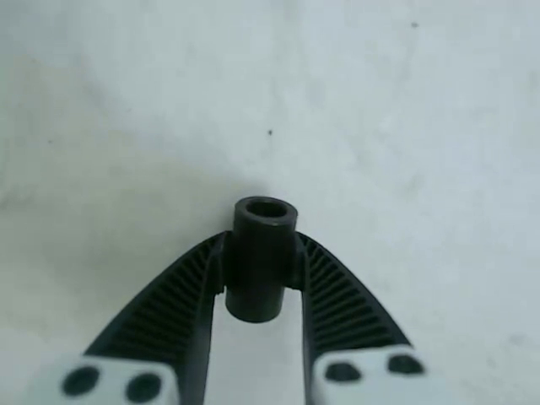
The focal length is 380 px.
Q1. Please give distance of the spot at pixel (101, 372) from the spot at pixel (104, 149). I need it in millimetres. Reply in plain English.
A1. From the spot at pixel (101, 372) to the spot at pixel (104, 149) it is 68 millimetres.

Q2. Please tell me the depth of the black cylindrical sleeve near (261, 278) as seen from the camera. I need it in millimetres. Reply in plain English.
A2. The distance between the lens and the black cylindrical sleeve near (261, 278) is 115 millimetres.

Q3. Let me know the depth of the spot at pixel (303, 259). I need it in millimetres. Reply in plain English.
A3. Looking through the camera, the spot at pixel (303, 259) is about 112 millimetres away.

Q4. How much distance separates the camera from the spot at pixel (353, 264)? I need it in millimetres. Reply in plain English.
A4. From the viewpoint of this photo, the spot at pixel (353, 264) is 131 millimetres away.

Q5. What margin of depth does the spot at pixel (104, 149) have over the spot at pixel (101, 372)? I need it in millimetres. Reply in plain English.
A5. Subtracting the depth of the spot at pixel (101, 372) from that of the spot at pixel (104, 149) gives 42 millimetres.

